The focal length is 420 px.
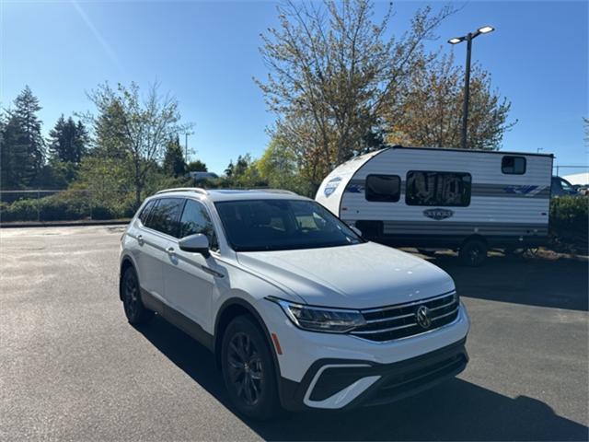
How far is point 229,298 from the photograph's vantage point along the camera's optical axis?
3447 millimetres

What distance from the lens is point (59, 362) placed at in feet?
14.6

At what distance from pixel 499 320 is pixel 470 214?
16.9 ft

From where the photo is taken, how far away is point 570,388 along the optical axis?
402 centimetres

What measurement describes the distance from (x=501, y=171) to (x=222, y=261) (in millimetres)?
9445

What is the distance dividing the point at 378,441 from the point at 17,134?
62.9m

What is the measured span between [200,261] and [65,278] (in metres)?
6.03

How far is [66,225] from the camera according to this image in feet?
73.7

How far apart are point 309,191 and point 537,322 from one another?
18.3 meters

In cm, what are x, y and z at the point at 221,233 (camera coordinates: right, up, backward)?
(-67, -11, -390)

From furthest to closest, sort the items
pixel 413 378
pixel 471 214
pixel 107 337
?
pixel 471 214 > pixel 107 337 > pixel 413 378

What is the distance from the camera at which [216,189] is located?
4.93 m

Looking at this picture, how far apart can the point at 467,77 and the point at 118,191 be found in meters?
19.8

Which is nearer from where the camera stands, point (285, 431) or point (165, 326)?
point (285, 431)

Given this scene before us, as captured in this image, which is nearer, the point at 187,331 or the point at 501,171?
the point at 187,331

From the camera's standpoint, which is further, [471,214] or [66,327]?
[471,214]

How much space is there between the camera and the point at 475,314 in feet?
21.1

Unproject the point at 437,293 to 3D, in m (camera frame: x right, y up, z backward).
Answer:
(1.13, -0.57, -3.35)

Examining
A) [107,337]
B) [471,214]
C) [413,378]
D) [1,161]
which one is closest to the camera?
[413,378]

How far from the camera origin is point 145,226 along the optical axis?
5625 millimetres

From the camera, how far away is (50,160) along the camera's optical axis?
6619 cm

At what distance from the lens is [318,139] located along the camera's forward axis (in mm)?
21125

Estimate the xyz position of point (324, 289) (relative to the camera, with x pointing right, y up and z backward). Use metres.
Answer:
(0.21, -0.48, -2.98)
